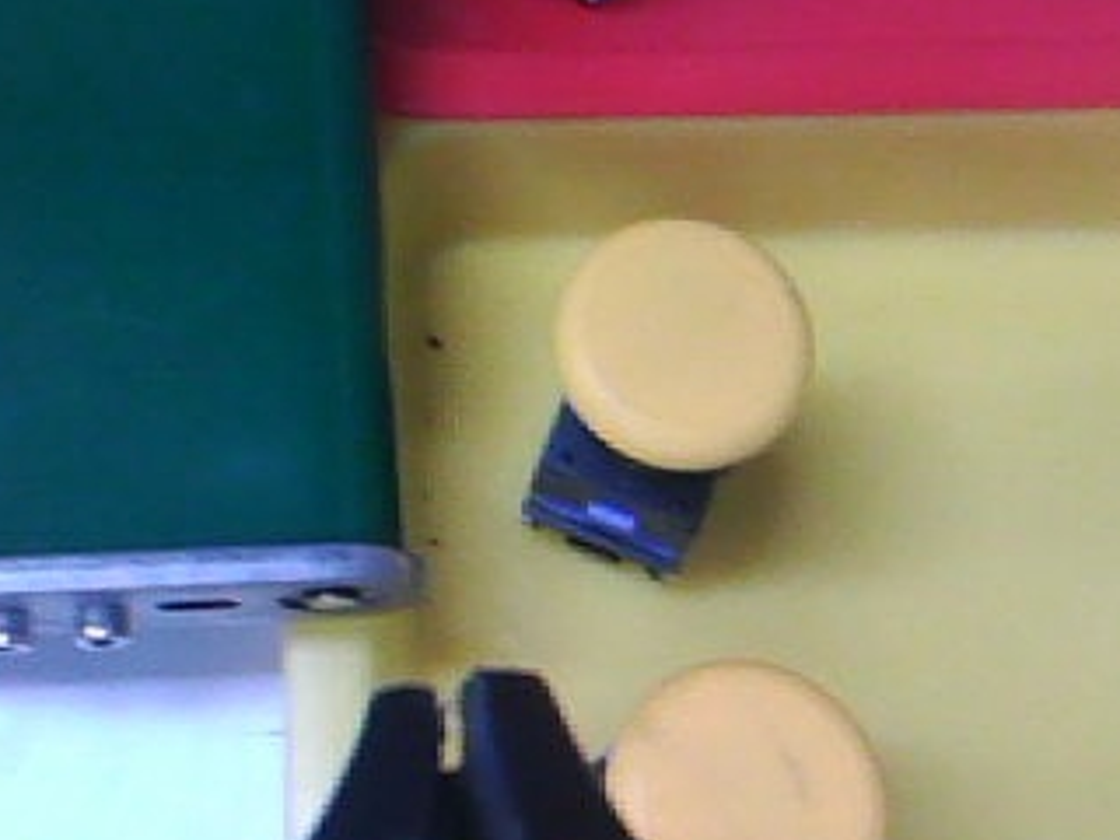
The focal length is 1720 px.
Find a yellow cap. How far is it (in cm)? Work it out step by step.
Location: (687, 344)
Opposite edges: (558, 346), (810, 346)
Span in the image = 810 - 558 = 252 px
Physical span ≈ 3.6 cm
Distance = focal length * physical span / span in the image = 1720 * 3.6 / 252 = 24.6 cm
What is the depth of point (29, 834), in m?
0.295
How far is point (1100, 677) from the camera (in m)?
0.310
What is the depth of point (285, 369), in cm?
25.1
